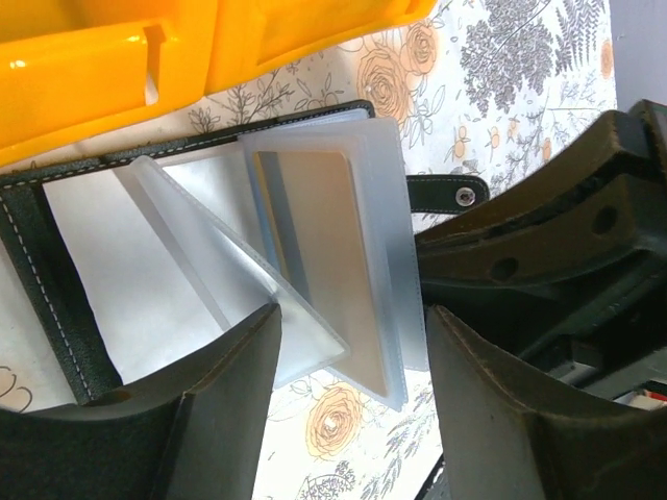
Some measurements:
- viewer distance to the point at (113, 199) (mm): 145
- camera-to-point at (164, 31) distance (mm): 107
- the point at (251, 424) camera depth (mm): 111
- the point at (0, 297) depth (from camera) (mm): 132
